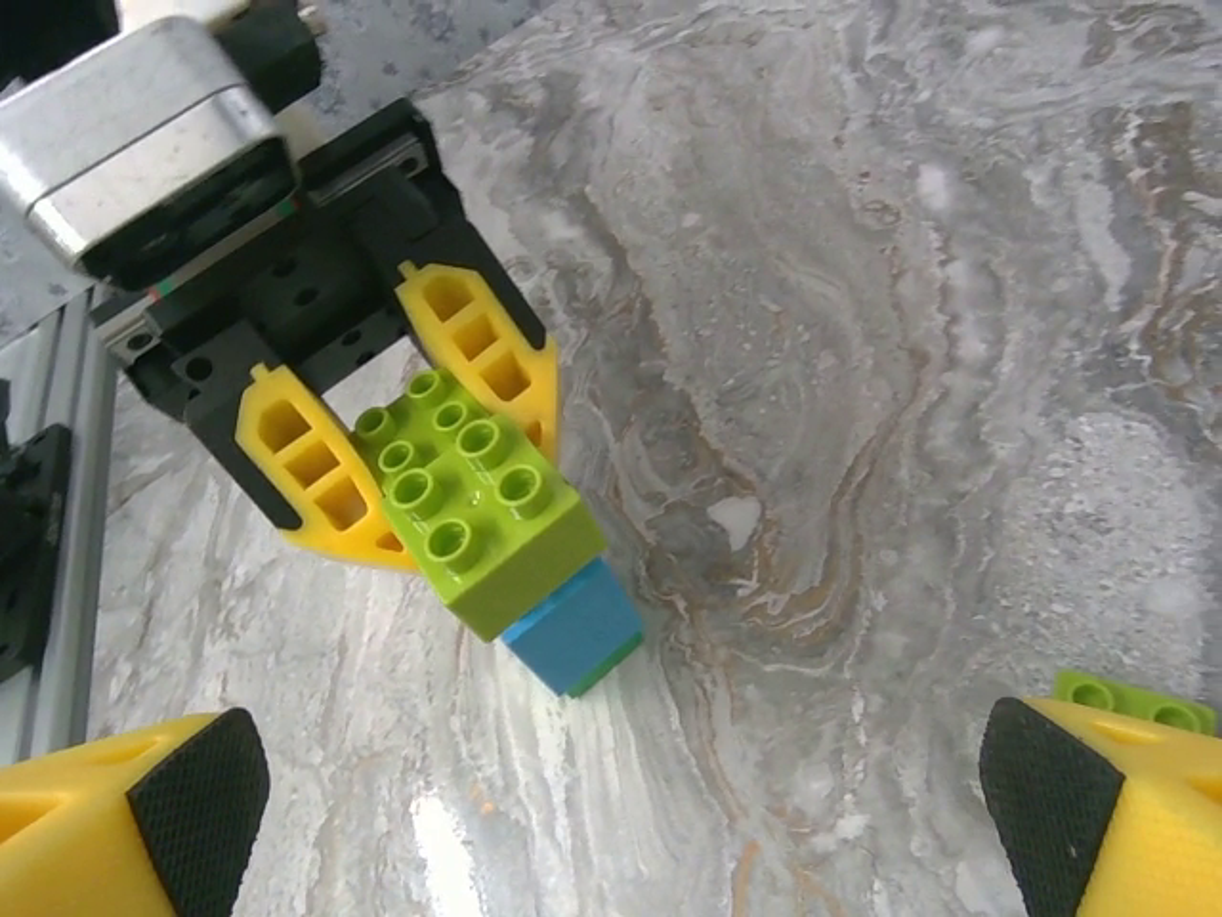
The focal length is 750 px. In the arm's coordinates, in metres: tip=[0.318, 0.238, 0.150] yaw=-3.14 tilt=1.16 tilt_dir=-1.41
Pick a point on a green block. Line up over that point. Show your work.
Green block: at (487, 514)
Spot straight below the gripper: (799, 906)
Offset right in the picture ≈ -0.030 m
Offset up in the picture ≈ 0.049 m
Picture right, in the arm's axes = (cos(yaw), sin(yaw)) = (cos(-3.14), sin(-3.14)) = (-1.000, -0.002)
Picture up, in the arm's axes = (-sin(yaw), cos(yaw)) = (0.002, -1.000)
Move = offset right × picture right + offset up × picture up = -0.030 × (-1.000, -0.002) + 0.049 × (0.002, -1.000) = (0.030, -0.049) m
New position = tip + move = (0.318, 0.238) + (0.030, -0.049) = (0.348, 0.189) m
Distance to move = √(0.030² + (-0.049)²) = 0.057 m
Lined up before moving (within 0.02 m)? 0.057 ≥ 0.02, so no
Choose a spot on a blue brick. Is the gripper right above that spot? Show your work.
Blue brick: at (573, 631)
Spot straight below the gripper: (799, 906)
Offset right in the picture ≈ -0.038 m
Offset up in the picture ≈ 0.056 m
Picture right, in the arm's axes = (cos(yaw), sin(yaw)) = (cos(-3.14), sin(-3.14)) = (-1.000, -0.002)
Picture up, in the arm's axes = (-sin(yaw), cos(yaw)) = (0.002, -1.000)
Move = offset right × picture right + offset up × picture up = -0.038 × (-1.000, -0.002) + 0.056 × (0.002, -1.000) = (0.038, -0.056) m
New position = tip + move = (0.318, 0.238) + (0.038, -0.056) = (0.356, 0.182) m
Distance to move = √(0.038² + (-0.056)²) = 0.068 m
Lined up (within 0.02 m)? 0.068 ≥ 0.02, so no
